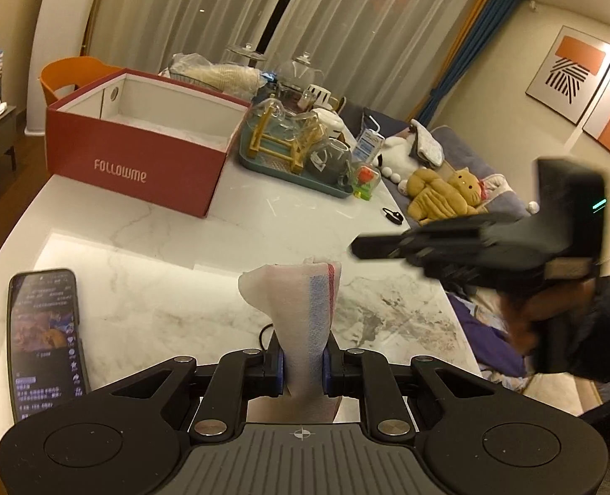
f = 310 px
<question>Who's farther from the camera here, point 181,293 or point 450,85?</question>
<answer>point 450,85</answer>
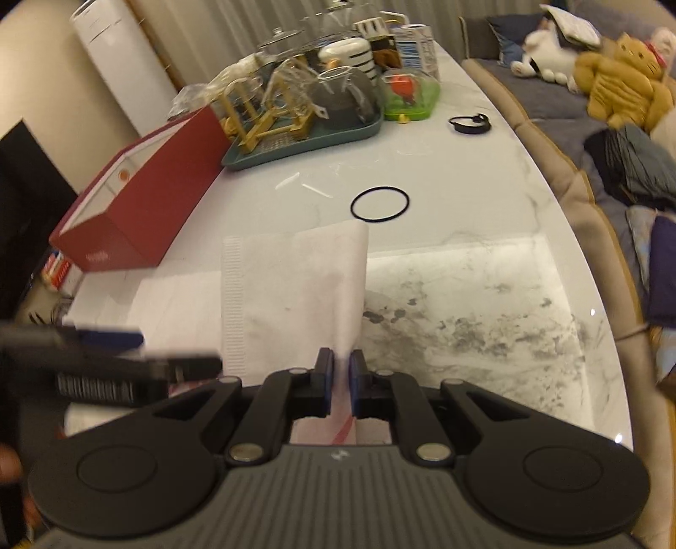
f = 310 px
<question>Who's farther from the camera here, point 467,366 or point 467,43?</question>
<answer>point 467,43</answer>
